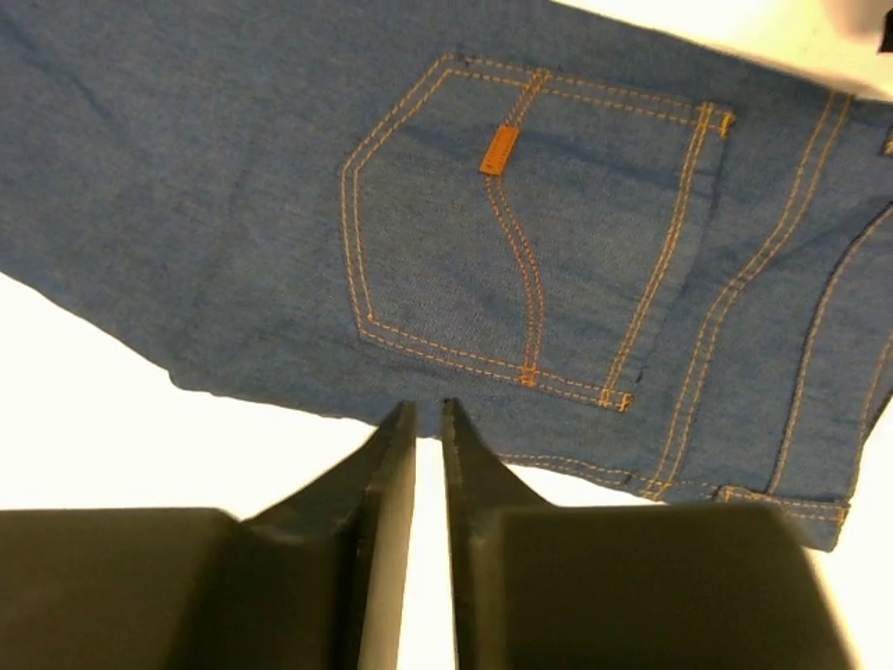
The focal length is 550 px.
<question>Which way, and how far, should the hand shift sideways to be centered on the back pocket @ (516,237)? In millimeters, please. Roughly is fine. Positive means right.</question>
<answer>35</answer>
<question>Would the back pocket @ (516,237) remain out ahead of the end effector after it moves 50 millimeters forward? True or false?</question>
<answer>True.</answer>
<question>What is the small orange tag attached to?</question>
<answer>The pocket of the jeans</answer>
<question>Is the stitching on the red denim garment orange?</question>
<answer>The stitching is orange, but the denim is blue, not red.</answer>
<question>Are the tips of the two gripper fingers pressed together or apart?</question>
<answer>The fingertips are apart, with a narrow gap between them.</answer>
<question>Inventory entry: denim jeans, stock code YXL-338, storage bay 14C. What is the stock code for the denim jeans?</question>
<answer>The stock code for the denim jeans is YXL-338.</answer>
